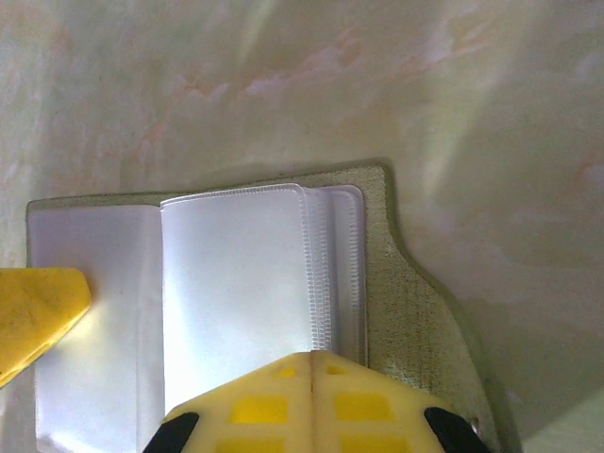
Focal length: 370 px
the spot at <544, 161> further than 60 mm from cam
[A] Yes
[B] No

[A]

the spot at <5, 218> further than 100 mm from cam
[A] Yes
[B] No

[A]

the card holder near <406, 282> further than 40 mm from cam
[A] Yes
[B] No

[A]

the spot at <92, 266> further than 200 mm from cam
[A] No
[B] Yes

[A]

